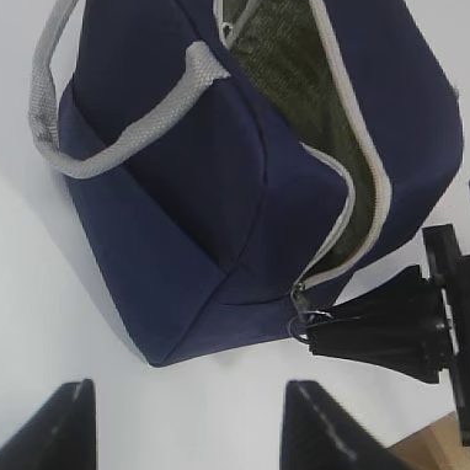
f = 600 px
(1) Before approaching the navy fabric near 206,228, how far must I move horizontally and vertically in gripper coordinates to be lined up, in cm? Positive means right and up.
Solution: (1.0, -2.2)
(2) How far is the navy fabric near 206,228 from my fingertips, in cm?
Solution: 20.0
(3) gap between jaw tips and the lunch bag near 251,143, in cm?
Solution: 16.8
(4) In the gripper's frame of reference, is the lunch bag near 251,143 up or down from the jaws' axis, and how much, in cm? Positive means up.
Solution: 2.7
